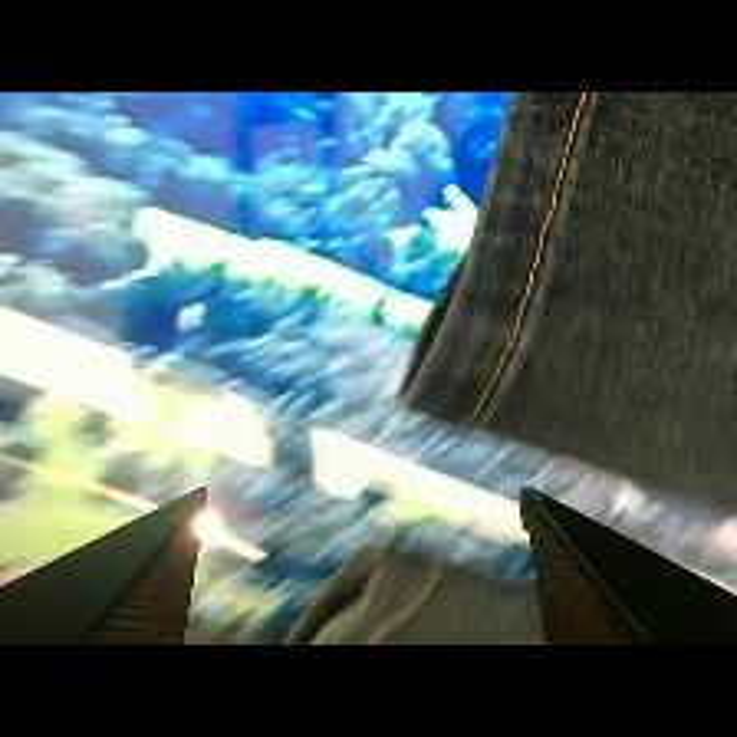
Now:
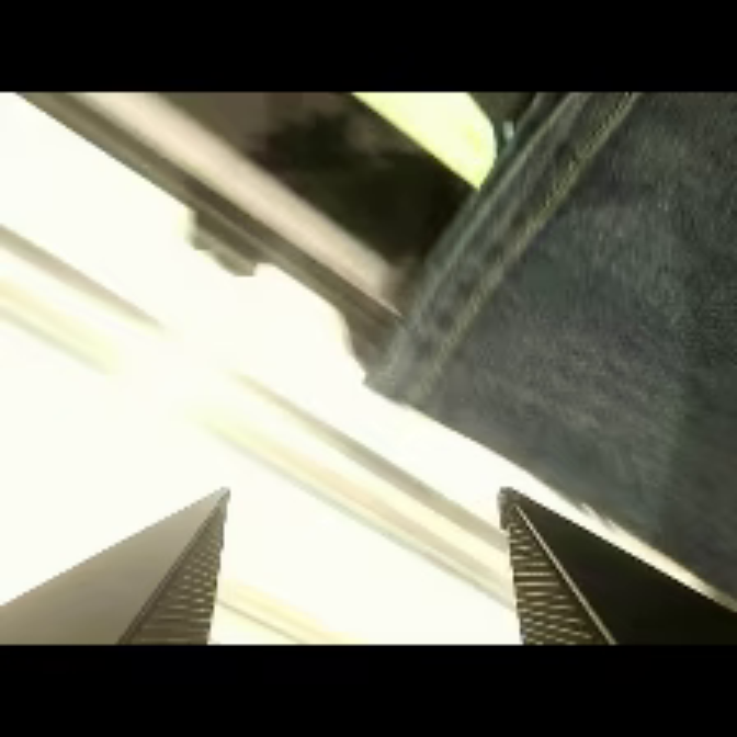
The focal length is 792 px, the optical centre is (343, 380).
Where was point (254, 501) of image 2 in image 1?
out of view
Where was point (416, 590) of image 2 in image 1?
out of view
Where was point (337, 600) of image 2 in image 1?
out of view
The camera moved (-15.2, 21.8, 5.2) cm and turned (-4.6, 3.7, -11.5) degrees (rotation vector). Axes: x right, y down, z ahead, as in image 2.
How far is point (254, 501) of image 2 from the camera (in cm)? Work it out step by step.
In image 1: out of view, so can't triangulate
Depth by eye ≈ 29.2 cm
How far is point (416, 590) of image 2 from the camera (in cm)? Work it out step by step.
In image 1: out of view, so can't triangulate
Depth by eye ≈ 31.6 cm
